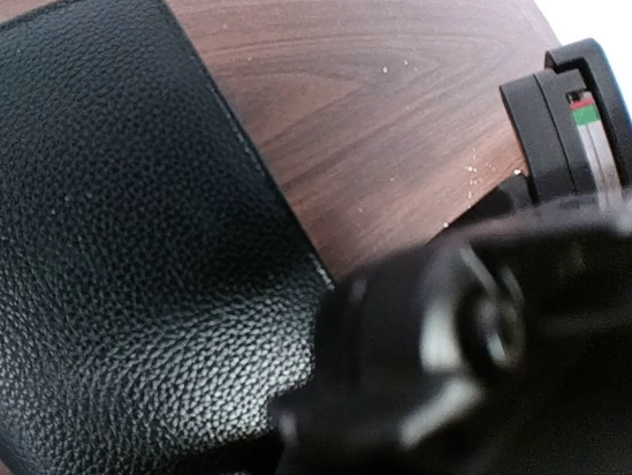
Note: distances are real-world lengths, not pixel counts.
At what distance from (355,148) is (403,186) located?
0.100ft

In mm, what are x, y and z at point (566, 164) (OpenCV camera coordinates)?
(56, -17, 73)

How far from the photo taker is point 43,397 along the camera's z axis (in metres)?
0.065

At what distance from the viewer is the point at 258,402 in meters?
0.093

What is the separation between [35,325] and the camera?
2.65 inches

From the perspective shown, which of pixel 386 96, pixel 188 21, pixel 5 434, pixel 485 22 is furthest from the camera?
pixel 485 22

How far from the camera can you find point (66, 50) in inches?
3.18

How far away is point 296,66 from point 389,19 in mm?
94

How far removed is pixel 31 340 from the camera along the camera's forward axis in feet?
0.217

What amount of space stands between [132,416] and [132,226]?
4.4cm

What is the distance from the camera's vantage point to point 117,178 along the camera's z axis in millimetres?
85

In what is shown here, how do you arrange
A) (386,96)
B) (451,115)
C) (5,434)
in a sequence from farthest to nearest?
(451,115), (386,96), (5,434)

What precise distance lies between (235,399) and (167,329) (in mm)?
25

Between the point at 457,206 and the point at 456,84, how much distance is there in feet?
0.303

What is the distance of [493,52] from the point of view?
28.3 centimetres

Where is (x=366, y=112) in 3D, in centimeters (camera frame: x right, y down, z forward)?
(2.4, -6.0, 17.9)

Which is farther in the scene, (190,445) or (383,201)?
(383,201)

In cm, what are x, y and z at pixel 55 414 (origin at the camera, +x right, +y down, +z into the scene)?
(-5.7, 3.8, 6.5)

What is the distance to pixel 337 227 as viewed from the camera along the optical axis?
15.4cm

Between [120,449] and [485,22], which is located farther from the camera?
[485,22]

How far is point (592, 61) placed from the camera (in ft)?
0.216

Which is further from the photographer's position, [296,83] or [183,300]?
[296,83]

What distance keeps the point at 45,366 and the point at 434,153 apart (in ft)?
0.638
